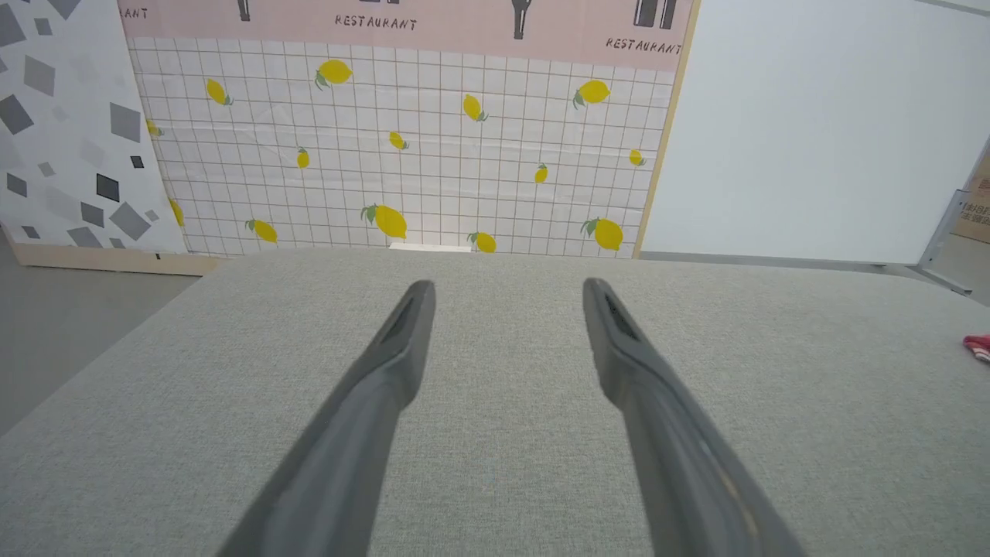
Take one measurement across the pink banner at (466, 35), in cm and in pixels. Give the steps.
Real size ~ 123.0 cm
Edges: (128, 35), (683, 35)
Size in pixels = 683 - 128 = 555 px
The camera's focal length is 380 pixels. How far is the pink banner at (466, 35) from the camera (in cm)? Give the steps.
Depth = focal length * real size / size in pixels = 380 * 123.0 / 555 = 84.2 cm
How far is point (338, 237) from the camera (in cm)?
102.6
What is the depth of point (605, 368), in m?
0.09
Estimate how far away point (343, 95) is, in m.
0.86
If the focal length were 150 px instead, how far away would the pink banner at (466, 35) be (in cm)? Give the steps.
Depth = focal length * real size / size in pixels = 150 * 123.0 / 555 = 33.2 cm
